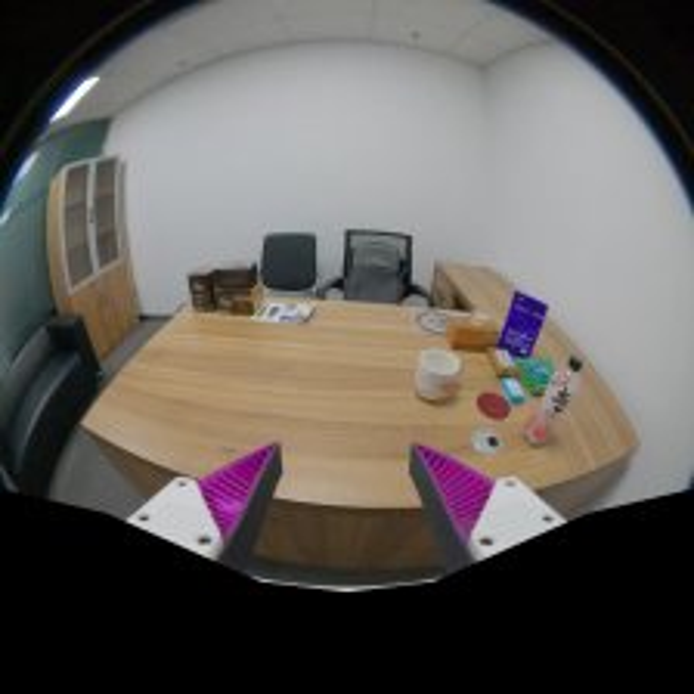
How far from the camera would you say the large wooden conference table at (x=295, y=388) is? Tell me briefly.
Estimated at 59.1 cm.

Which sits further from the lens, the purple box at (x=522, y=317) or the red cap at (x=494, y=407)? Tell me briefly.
the purple box

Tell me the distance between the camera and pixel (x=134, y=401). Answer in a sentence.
Its depth is about 49.9 cm.

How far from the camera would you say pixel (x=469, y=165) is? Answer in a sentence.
It's 149.7 cm away.

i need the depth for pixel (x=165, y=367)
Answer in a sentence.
The camera is 62.0 cm from pixel (x=165, y=367).

